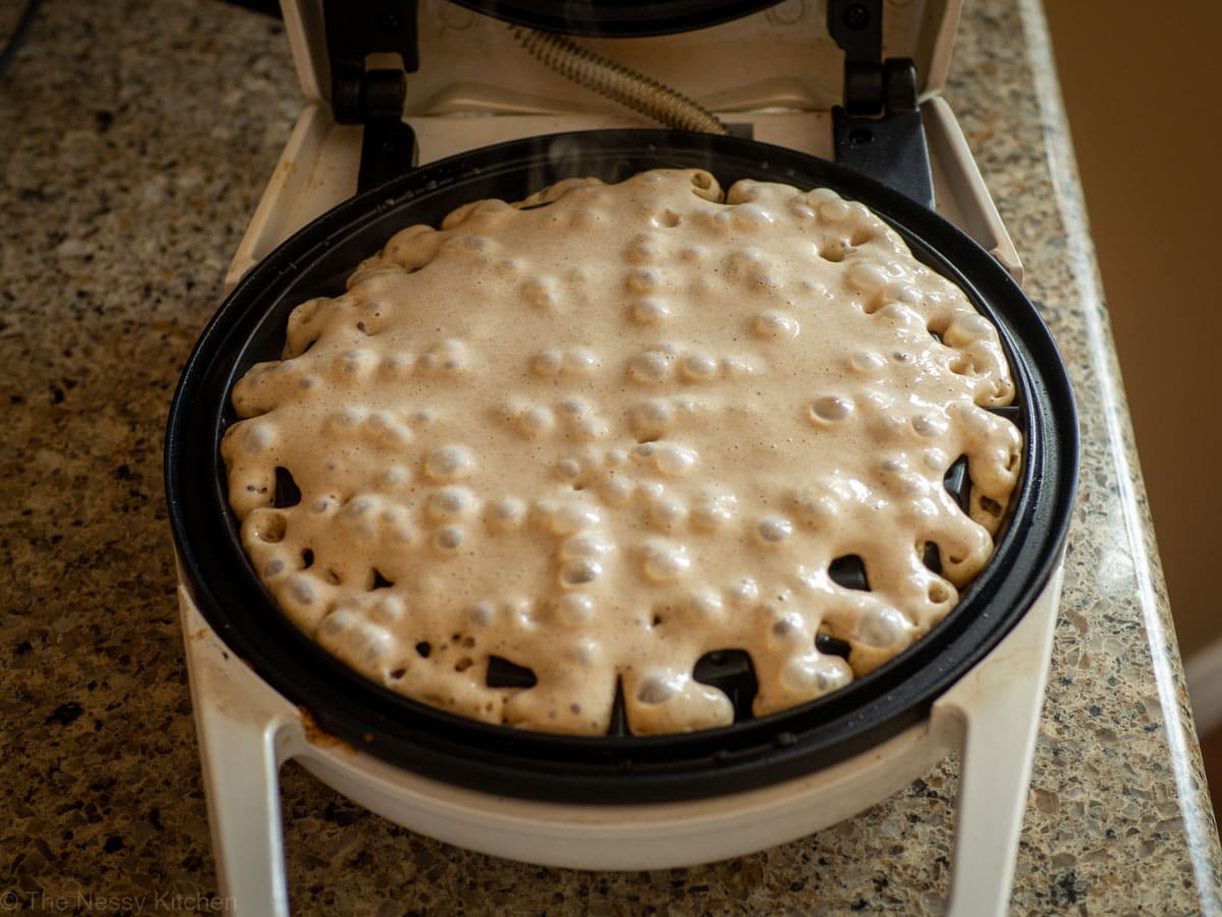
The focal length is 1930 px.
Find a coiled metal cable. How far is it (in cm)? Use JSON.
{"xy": [617, 82], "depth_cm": 48.2}
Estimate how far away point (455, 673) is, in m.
0.381
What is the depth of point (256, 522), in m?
0.407
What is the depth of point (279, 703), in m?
0.379
